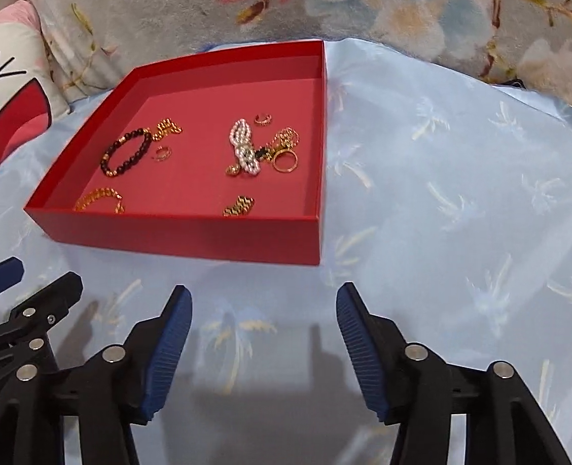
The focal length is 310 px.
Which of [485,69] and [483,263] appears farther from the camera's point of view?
[485,69]

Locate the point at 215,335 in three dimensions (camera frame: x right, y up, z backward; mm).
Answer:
(-39, -59, -168)

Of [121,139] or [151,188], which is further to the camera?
[121,139]

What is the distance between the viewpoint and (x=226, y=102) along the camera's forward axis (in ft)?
1.06

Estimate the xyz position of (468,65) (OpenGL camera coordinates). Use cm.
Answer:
(22.9, 19.8, -29.6)

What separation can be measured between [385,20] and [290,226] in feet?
0.93

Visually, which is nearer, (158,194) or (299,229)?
(299,229)

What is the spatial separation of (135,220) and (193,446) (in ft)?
0.44

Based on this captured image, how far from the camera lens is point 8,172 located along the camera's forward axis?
341 mm

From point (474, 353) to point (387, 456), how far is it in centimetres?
7.3

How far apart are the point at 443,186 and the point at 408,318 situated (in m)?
0.12

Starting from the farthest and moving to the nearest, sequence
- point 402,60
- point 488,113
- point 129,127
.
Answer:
1. point 129,127
2. point 402,60
3. point 488,113

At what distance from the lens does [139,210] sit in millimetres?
243

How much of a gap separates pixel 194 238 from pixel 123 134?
220 millimetres

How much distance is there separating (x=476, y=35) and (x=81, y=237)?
450mm

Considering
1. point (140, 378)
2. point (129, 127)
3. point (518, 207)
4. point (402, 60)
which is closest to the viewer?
point (140, 378)

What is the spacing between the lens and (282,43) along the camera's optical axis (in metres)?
0.30

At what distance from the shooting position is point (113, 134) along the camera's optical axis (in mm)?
308

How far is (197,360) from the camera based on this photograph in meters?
0.16

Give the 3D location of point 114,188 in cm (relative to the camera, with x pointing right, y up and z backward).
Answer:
(-16.2, 4.1, -26.5)

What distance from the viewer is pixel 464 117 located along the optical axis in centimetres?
24.8

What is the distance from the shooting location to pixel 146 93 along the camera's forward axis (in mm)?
357

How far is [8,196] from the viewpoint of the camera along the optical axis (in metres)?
0.30
